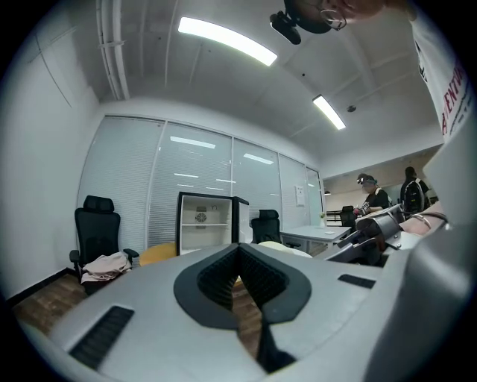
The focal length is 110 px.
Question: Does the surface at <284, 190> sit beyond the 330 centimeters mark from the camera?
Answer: No.

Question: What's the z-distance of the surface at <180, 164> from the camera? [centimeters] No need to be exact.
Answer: About 134 centimeters.

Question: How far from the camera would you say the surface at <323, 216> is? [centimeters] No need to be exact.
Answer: About 175 centimeters.

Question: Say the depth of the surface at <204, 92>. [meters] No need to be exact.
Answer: About 1.73 meters.

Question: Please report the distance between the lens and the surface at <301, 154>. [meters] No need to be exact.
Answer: About 2.80 meters.

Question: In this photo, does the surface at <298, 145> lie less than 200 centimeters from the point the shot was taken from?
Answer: No.

